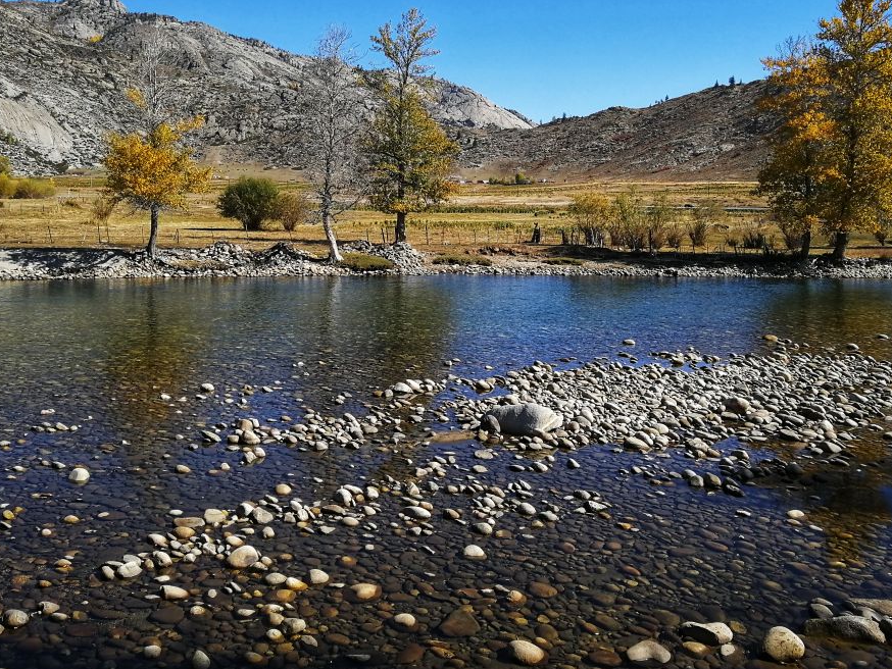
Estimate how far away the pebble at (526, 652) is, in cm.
731.2
